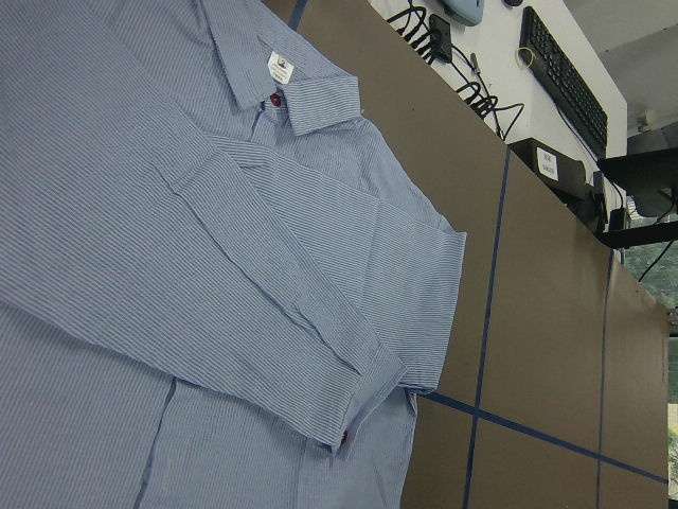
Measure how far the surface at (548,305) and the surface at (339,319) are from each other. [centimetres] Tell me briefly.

Approximately 46.5 cm.

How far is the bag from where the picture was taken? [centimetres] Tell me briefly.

I don't see any bag in this image.

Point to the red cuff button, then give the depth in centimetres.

(345,436), 46.2 cm

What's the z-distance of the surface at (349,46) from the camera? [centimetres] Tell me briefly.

53.9 cm.

